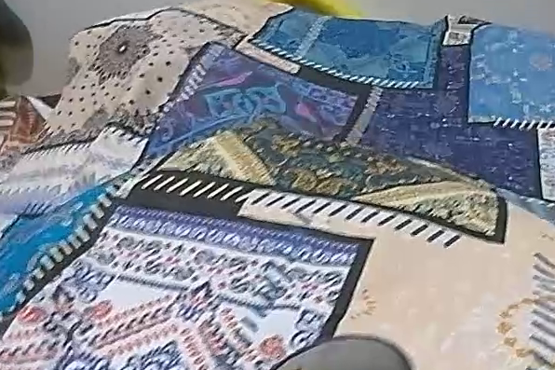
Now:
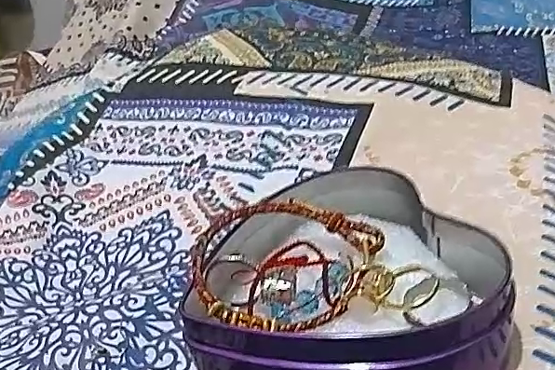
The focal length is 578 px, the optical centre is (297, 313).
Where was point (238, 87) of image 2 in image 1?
[243, 207]
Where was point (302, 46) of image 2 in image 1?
[305, 161]
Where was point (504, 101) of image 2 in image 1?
[498, 235]
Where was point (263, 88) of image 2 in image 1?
[266, 211]
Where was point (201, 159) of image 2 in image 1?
[206, 287]
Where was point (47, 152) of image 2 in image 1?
[55, 262]
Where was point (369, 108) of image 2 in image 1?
[369, 244]
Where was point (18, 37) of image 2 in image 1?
[16, 70]
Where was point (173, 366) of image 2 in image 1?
out of view
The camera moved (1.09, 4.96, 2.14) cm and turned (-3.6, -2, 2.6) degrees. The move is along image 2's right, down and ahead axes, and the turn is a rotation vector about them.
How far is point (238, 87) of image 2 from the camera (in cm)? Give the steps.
Same point in image 1: (243, 207)
Lens distortion: too large to triangulate
Estimated depth ~ 32.9 cm
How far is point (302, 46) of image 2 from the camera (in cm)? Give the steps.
Same point in image 1: (305, 161)
Lens distortion: too large to triangulate
Estimated depth ~ 35.7 cm
